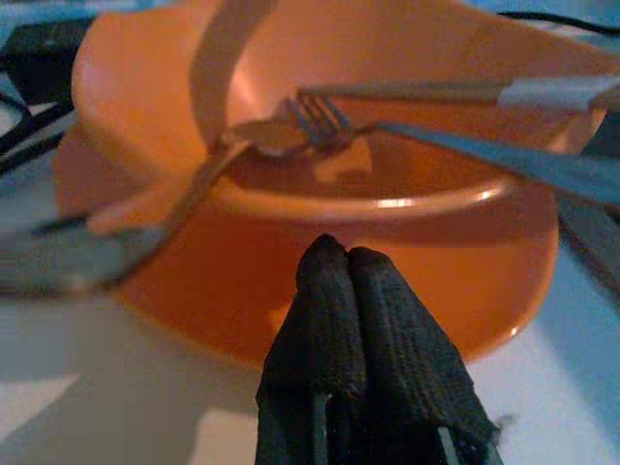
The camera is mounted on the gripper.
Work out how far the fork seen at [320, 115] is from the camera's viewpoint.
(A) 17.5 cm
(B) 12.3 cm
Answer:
(A) 17.5 cm
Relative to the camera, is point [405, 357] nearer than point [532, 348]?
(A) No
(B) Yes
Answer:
(B) Yes
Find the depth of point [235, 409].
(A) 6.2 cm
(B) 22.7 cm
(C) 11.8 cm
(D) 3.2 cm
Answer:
(C) 11.8 cm
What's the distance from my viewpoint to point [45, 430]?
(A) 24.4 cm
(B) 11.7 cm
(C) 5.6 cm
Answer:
(B) 11.7 cm
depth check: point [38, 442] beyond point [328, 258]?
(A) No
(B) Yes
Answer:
(B) Yes
